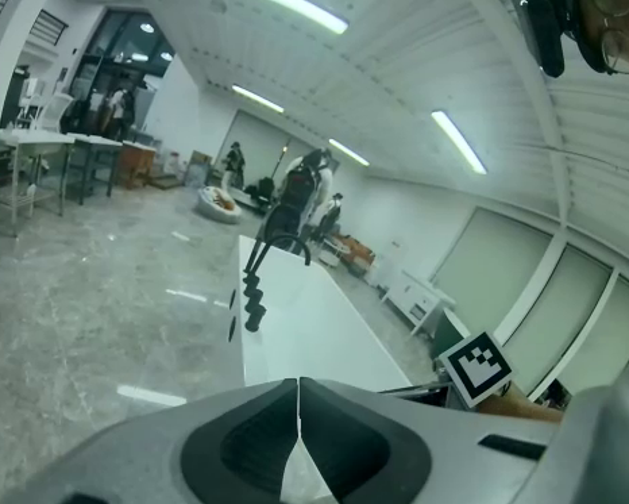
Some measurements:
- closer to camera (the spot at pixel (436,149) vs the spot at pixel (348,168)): spot at pixel (436,149)
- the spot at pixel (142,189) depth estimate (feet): 9.7
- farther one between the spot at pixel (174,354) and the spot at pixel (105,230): spot at pixel (105,230)
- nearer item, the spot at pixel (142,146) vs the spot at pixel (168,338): spot at pixel (168,338)
